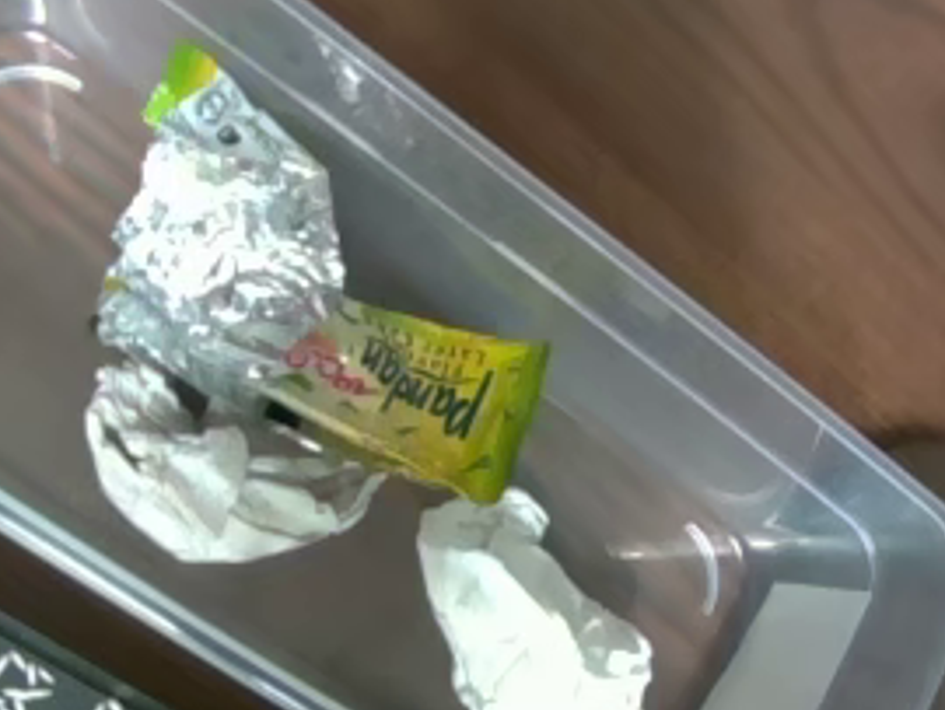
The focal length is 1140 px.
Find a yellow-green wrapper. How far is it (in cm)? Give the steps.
Location: (414, 389)
Edges: (297, 346), (527, 429)
Size in pixels = √((527 - 297)² + (429 - 346)²) = 245 px
True size ≈ 6.8 cm
Distance from the camera = focal length × true size / size in pixels = 1140 × 6.8 / 245 = 31.6 cm
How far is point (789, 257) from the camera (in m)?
0.415
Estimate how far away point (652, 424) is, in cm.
35.5
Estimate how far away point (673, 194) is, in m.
0.401
